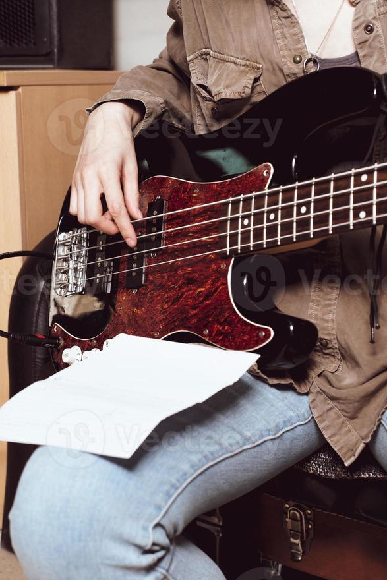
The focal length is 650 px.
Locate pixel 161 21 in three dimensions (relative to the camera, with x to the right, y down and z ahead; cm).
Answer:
(-8, -66, 158)

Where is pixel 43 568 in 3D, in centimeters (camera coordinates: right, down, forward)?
(-14, 27, 61)

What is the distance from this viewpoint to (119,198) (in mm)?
842

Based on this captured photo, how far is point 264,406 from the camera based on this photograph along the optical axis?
73cm

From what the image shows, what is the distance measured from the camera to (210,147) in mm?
819

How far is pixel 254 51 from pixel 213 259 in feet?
0.97

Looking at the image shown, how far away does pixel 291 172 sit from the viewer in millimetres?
729

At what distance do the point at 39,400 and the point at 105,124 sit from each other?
426 millimetres

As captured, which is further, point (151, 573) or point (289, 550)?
point (289, 550)

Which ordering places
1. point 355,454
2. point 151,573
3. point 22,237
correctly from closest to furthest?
point 151,573
point 355,454
point 22,237

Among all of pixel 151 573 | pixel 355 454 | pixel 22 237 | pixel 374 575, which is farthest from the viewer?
pixel 22 237

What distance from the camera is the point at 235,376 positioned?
641 mm

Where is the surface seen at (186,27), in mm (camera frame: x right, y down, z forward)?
(-9, -375, 922)

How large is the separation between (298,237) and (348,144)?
0.14m

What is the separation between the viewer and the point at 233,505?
0.95 meters

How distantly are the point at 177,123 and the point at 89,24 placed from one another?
1.81ft

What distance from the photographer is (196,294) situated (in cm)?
77

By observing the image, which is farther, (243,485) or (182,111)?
(182,111)

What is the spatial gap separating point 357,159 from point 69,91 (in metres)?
0.74

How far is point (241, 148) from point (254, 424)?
33 cm

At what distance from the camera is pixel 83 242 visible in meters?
0.93

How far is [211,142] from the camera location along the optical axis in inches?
32.3
